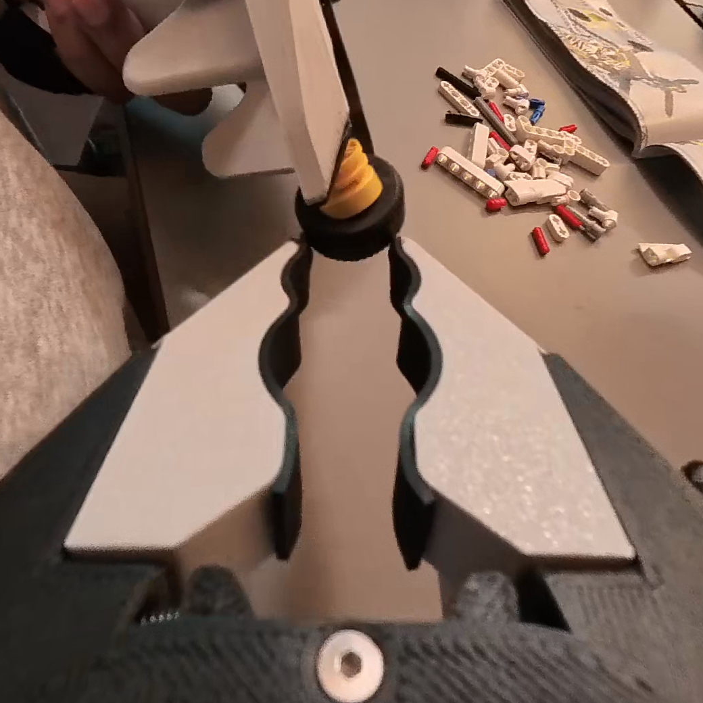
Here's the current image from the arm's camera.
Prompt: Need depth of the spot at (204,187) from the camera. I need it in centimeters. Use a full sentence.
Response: The image puts the spot at (204,187) at a depth of 21.8 cm.

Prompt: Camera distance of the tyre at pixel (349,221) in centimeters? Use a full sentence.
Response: The tyre at pixel (349,221) appears at a camera distance of 13.7 cm.

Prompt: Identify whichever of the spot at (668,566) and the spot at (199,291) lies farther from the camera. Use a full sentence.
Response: Between the spot at (668,566) and the spot at (199,291), the greater distance from the camera belongs to the spot at (199,291).

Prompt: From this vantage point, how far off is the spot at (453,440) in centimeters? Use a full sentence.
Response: Looking through the camera, the spot at (453,440) is about 7.9 cm away.

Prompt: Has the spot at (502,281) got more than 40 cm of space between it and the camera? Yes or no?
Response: no

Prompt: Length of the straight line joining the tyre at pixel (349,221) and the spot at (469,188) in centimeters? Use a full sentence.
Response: The spot at (469,188) lies at a distance from the tyre at pixel (349,221) of about 16.2 cm.

